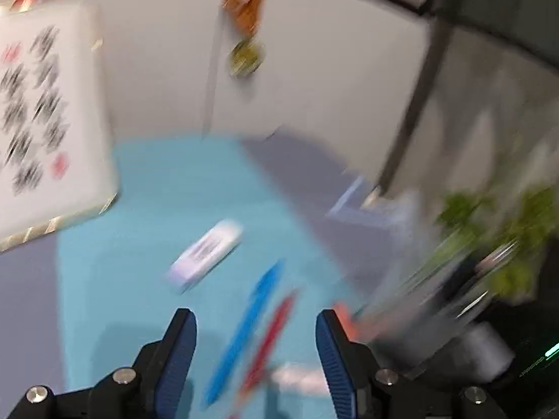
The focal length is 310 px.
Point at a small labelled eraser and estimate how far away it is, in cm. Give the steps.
Position in the image: (217, 243)
Edges: (195, 242), (216, 265)
Span in pixels = √((216 − 195)² + (265 − 242)²) = 31 px
True span ≈ 2.8 cm
Distance from the camera = focal length × true span ÷ span in pixels = 310 × 2.8 ÷ 31 = 28.0 cm
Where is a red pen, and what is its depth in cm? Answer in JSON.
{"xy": [257, 370], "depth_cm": 20.6}
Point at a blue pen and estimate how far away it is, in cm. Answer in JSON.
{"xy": [265, 286], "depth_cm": 26.4}
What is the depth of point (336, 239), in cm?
33.2
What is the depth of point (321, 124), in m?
0.704
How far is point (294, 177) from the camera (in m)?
0.415
